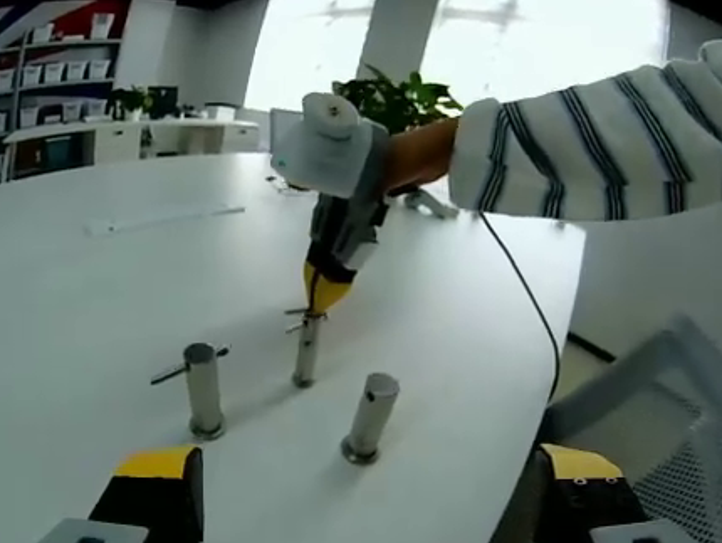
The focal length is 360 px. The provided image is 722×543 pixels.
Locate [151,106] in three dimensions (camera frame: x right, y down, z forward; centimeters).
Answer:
(-208.7, -169.8, 286.5)

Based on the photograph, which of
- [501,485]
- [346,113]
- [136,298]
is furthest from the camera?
[136,298]

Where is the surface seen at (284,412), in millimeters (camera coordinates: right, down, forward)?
(-55, 100, 235)

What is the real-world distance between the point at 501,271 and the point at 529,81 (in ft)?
7.018

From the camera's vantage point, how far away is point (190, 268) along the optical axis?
393mm

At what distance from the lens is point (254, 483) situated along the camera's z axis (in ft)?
0.581

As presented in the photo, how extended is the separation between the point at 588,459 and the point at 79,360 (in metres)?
0.329

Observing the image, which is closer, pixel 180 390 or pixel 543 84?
pixel 180 390

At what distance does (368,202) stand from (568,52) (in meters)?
2.528

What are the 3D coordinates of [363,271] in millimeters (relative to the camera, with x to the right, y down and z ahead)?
(4, 0, 489)

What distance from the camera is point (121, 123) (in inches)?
83.91

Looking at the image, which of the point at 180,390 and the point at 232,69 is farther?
the point at 232,69

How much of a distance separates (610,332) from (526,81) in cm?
180.2

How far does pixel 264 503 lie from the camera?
16.6cm

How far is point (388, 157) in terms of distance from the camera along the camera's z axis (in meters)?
0.288

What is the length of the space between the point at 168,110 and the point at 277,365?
3.771 meters

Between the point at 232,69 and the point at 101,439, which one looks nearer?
the point at 101,439

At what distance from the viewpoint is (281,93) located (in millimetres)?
3569

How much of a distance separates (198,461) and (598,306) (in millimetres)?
2496

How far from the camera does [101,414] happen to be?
182 mm

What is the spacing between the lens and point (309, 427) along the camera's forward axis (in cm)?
22.8

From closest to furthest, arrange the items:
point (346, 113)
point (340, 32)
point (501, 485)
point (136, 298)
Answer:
point (501, 485), point (346, 113), point (136, 298), point (340, 32)

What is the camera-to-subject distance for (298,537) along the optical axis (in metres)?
0.151
